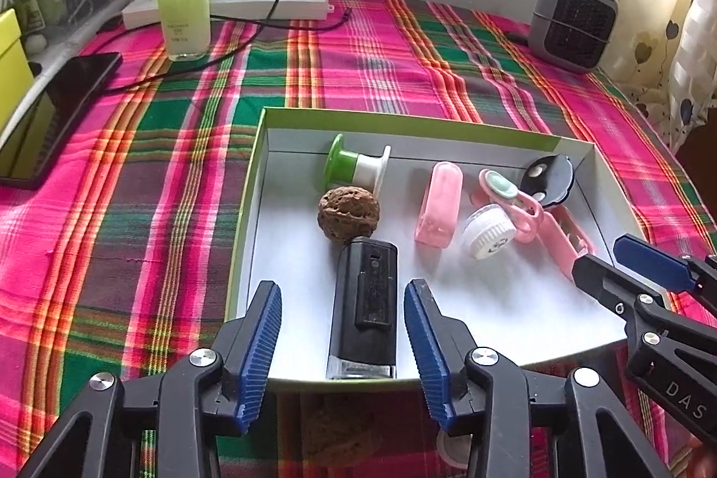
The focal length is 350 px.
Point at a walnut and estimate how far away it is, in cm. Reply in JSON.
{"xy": [349, 210], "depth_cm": 16.7}
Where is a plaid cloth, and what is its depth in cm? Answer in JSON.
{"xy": [93, 271], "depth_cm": 15.6}
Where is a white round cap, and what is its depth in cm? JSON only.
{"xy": [489, 230], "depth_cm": 17.0}
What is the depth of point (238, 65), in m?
0.287
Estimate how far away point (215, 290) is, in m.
0.161
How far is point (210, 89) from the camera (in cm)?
26.3
